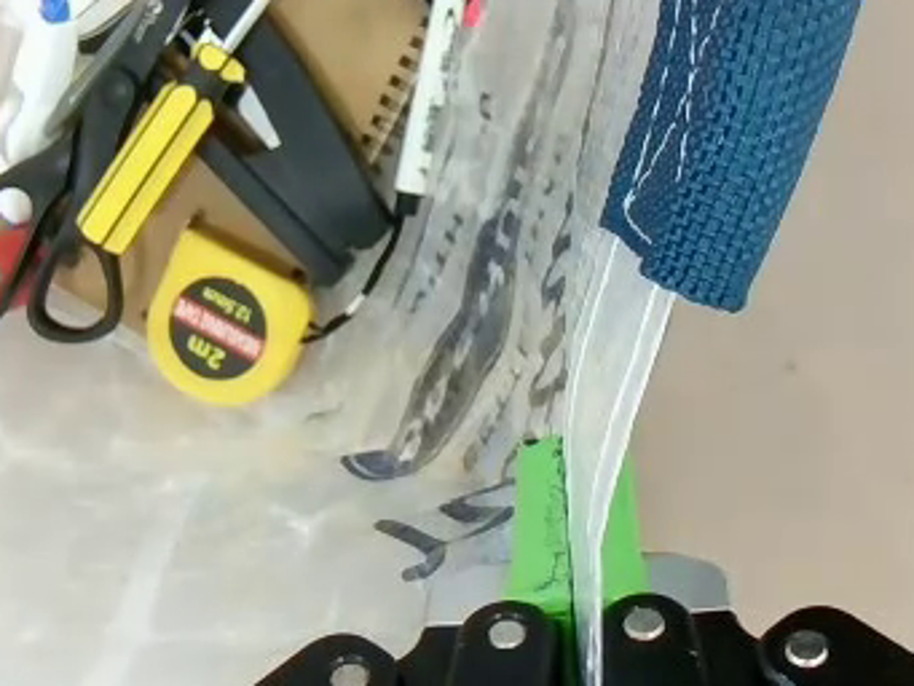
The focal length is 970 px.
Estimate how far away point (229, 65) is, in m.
0.277
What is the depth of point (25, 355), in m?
0.286
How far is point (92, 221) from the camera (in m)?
0.273
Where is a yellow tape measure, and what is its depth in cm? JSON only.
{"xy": [226, 322], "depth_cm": 29.0}
